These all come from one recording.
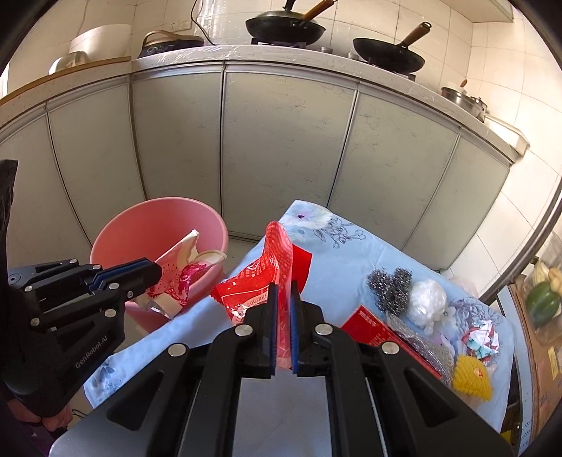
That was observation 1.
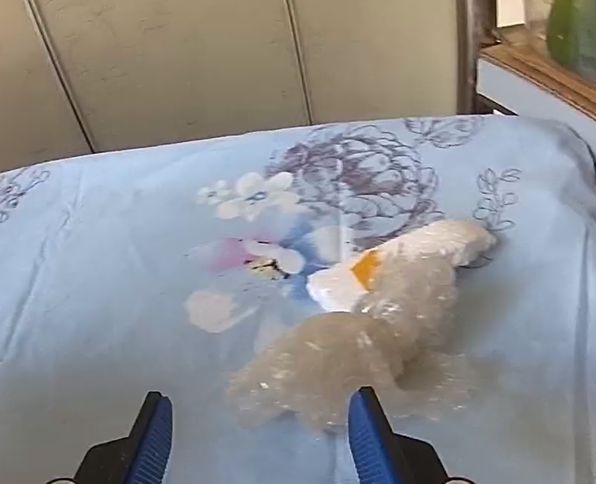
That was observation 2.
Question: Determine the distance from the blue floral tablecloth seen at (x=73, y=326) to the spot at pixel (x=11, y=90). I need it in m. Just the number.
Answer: 0.577

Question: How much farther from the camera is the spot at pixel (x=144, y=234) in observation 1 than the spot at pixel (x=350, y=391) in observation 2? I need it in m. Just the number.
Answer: 0.187

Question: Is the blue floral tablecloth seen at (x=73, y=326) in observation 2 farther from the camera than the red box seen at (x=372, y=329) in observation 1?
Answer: yes

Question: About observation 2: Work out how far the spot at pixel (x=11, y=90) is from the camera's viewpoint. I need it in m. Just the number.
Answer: 0.629

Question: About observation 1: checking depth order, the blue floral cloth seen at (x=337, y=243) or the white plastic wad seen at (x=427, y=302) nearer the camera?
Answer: white plastic wad

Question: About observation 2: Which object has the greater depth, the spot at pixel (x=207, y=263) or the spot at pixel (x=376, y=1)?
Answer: spot at pixel (x=376, y=1)

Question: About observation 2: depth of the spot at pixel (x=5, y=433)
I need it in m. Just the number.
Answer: 0.197

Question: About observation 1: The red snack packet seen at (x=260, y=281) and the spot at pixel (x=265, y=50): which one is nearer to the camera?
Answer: red snack packet seen at (x=260, y=281)

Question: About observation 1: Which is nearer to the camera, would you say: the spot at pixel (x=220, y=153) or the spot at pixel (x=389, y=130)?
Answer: spot at pixel (x=389, y=130)

